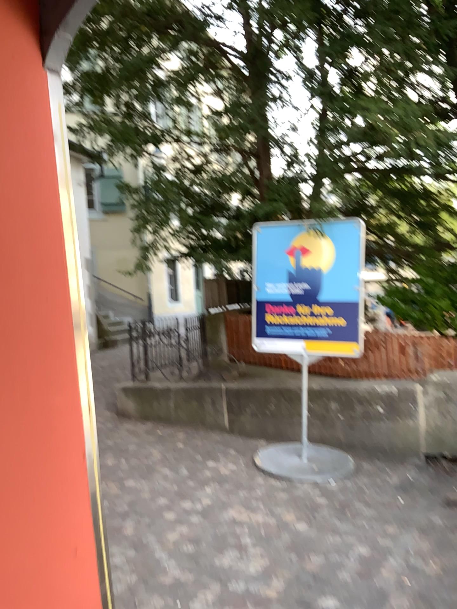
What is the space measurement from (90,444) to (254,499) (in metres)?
3.37

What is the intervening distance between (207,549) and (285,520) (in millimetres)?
686

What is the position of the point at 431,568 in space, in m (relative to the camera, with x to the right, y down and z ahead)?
(1.14, 1.50, 2.89)

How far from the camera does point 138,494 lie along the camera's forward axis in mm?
4156

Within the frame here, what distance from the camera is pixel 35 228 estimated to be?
89cm

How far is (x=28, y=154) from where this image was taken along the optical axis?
89 centimetres

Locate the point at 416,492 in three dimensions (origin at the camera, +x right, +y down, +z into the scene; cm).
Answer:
(152, 154, 414)

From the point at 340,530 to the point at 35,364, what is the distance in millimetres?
3136

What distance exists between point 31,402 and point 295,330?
4.07 meters

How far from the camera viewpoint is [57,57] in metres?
0.94

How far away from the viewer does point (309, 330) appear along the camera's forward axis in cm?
476

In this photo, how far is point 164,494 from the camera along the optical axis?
4141 millimetres

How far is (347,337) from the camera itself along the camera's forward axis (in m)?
4.70

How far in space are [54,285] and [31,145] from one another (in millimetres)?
248

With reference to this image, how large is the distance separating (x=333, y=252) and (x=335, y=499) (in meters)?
2.12

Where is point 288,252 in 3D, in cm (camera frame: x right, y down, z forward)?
(55, -48, 481)

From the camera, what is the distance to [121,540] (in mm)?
3393

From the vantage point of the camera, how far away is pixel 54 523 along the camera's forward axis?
895 millimetres
